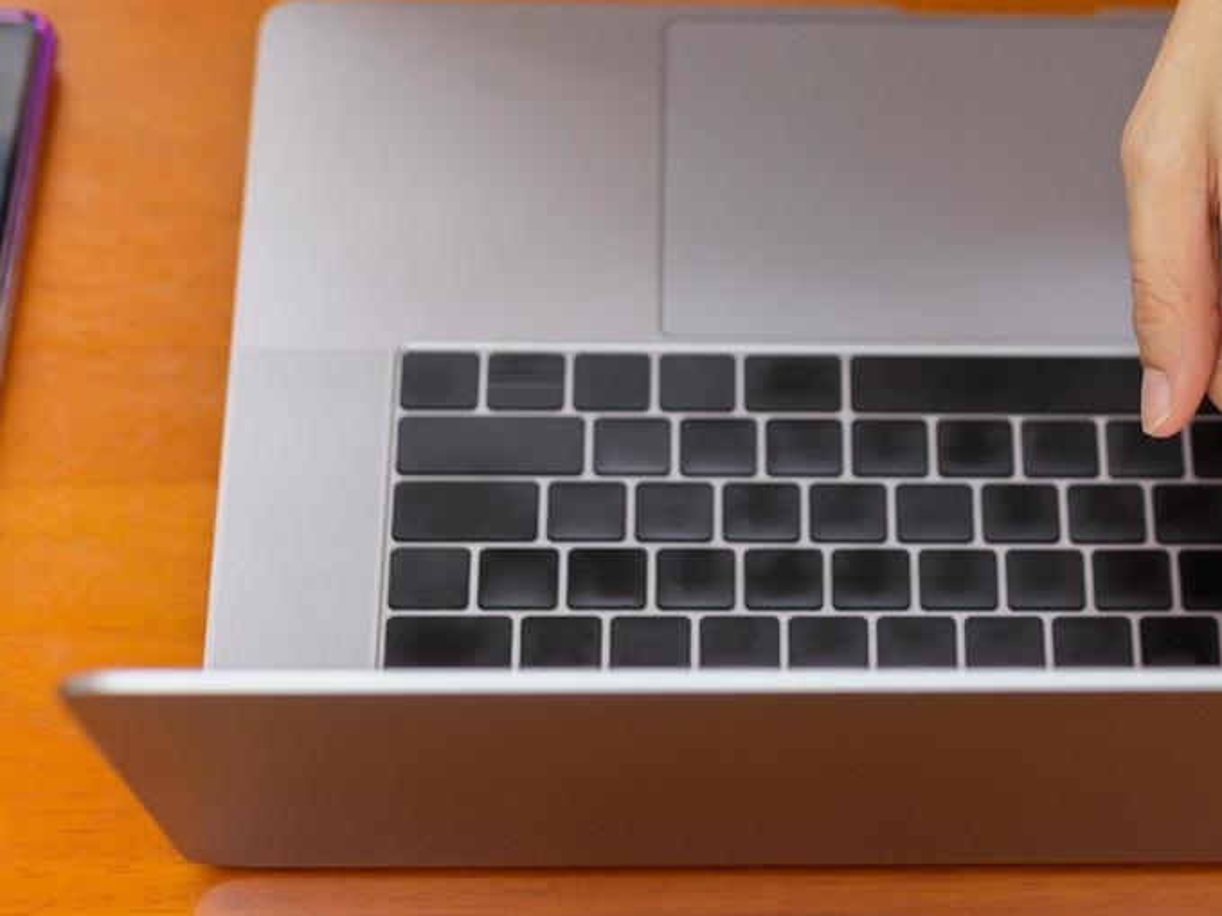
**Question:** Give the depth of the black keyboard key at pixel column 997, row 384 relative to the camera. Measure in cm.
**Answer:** about 72 cm

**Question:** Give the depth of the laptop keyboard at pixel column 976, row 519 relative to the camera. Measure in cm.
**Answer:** about 70 cm

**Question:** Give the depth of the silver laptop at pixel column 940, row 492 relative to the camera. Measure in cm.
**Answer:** about 70 cm

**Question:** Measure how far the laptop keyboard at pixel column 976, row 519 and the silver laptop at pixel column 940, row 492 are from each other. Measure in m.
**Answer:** about 0.01 m

